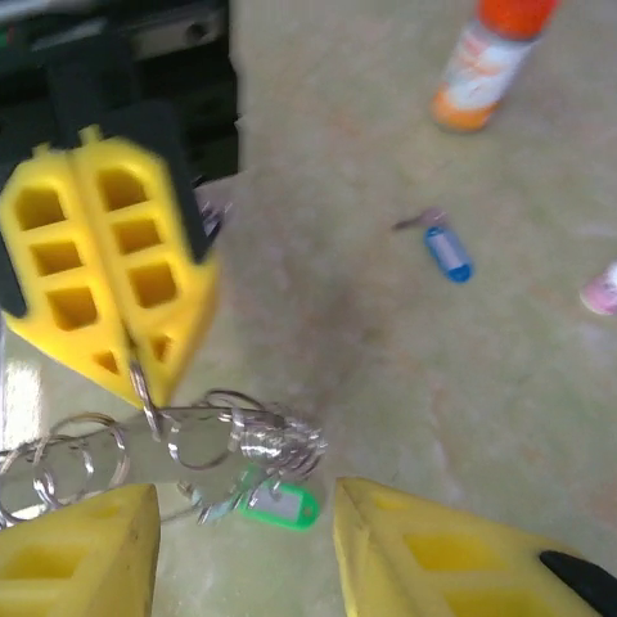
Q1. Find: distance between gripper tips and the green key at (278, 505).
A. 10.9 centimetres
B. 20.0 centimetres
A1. B

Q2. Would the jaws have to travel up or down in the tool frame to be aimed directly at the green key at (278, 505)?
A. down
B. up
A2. A

